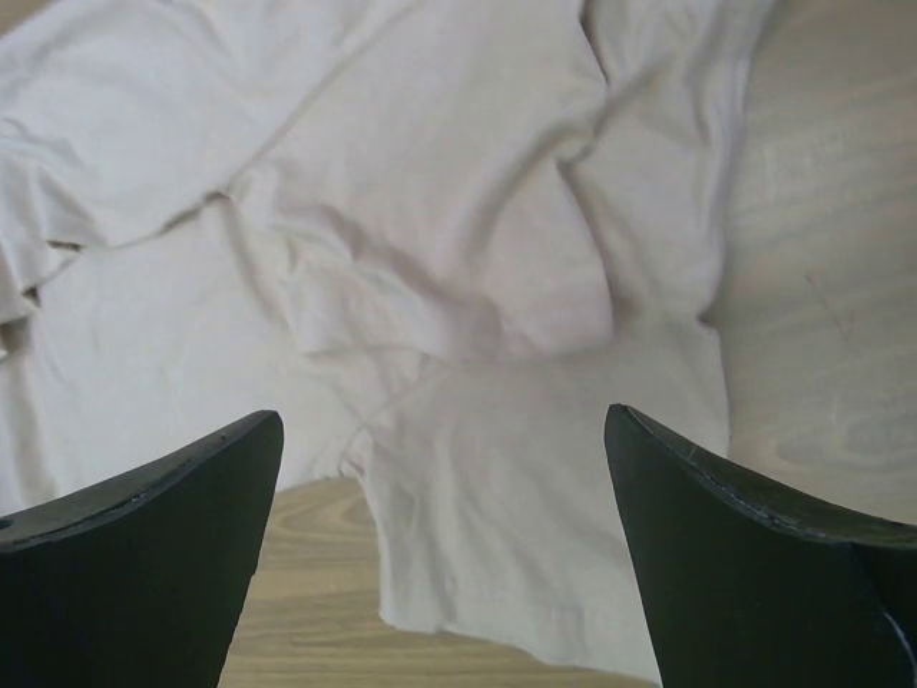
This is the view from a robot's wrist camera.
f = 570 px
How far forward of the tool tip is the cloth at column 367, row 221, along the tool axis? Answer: About 145 millimeters, forward only.
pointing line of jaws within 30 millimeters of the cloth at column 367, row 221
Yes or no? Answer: No.
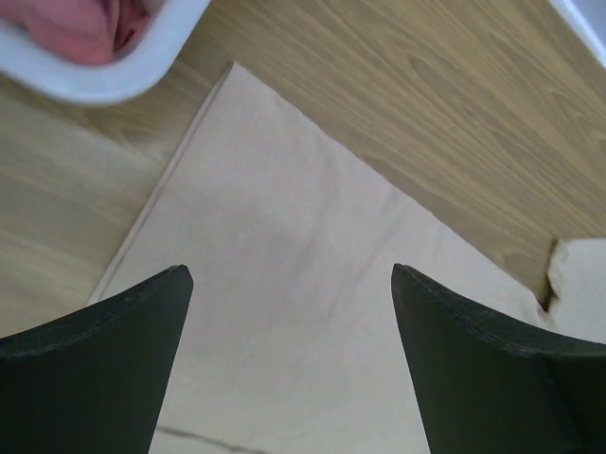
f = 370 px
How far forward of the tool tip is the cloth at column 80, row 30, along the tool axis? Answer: About 81 millimeters, forward only.
